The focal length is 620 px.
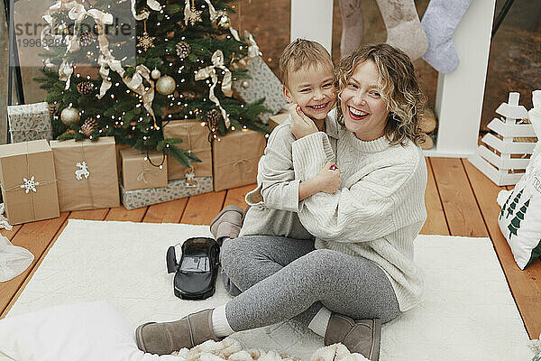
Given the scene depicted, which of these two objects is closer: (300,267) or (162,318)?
(300,267)

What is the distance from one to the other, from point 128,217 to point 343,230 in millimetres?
1227

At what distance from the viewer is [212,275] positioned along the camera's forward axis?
2.06 meters

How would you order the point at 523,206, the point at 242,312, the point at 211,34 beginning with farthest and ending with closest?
the point at 211,34 > the point at 523,206 > the point at 242,312

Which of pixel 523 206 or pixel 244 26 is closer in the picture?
pixel 523 206

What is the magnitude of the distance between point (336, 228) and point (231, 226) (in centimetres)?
64

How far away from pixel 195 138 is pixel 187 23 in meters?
0.49

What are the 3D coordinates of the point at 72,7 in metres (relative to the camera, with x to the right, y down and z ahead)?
(-0.77, -0.67, 2.43)

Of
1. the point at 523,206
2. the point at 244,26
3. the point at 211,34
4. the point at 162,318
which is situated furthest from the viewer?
the point at 244,26

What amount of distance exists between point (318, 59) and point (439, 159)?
1729mm

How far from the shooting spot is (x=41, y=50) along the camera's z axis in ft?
10.1

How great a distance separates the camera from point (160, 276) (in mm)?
2150

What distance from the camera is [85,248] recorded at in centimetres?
232

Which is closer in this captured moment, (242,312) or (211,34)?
(242,312)

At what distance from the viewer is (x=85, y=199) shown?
265 centimetres

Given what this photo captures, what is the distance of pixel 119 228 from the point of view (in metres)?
2.47

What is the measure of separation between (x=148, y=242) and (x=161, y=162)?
0.41 metres

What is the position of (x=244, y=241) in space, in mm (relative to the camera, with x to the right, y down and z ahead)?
(-80, 189, 1938)

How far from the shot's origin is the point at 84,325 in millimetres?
1707

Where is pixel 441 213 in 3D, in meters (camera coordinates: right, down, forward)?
(0.73, 0.14, 2.69)

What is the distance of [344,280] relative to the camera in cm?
165

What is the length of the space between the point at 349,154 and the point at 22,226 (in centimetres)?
143

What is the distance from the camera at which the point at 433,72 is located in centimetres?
361
